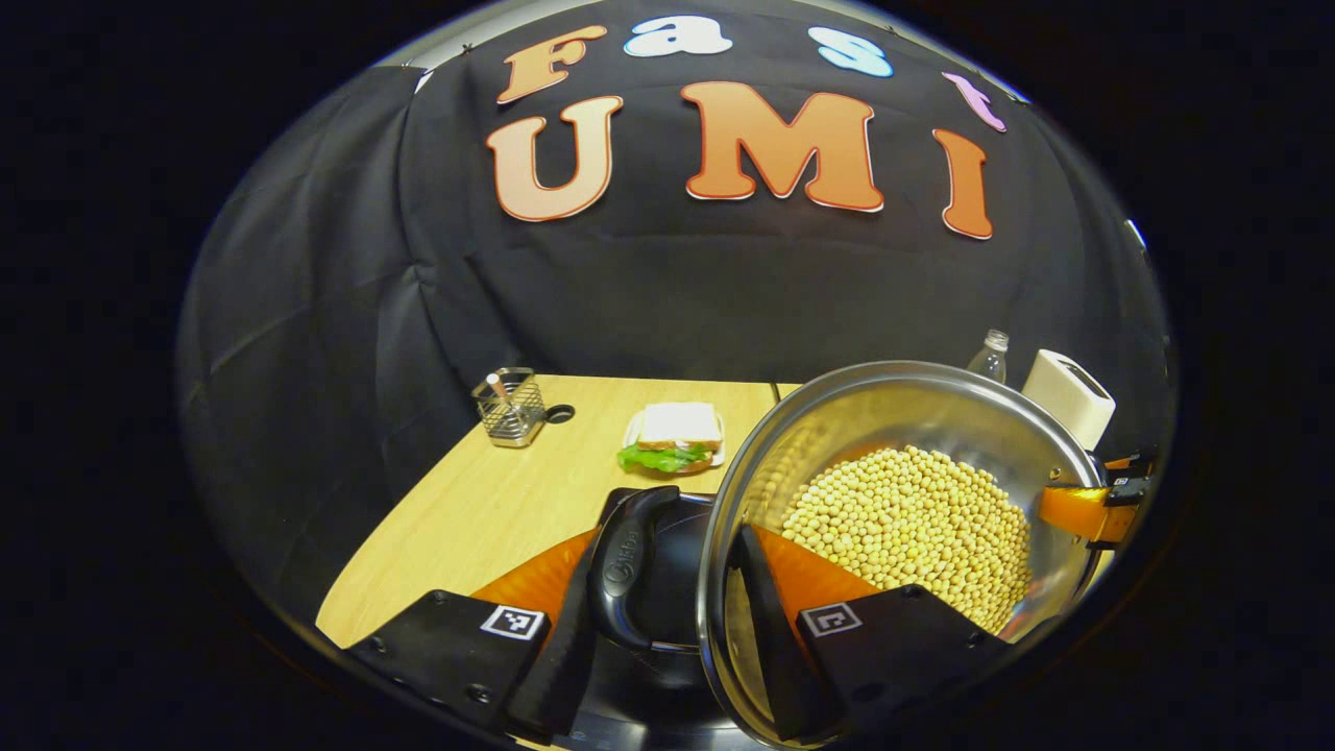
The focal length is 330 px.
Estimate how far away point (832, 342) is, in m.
0.602
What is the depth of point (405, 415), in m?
0.580
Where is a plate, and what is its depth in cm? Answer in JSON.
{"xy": [721, 452], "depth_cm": 43.0}
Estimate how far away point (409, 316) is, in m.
0.578
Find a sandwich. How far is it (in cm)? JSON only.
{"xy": [679, 441], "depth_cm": 41.5}
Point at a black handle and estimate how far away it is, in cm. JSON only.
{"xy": [623, 546], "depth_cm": 11.5}
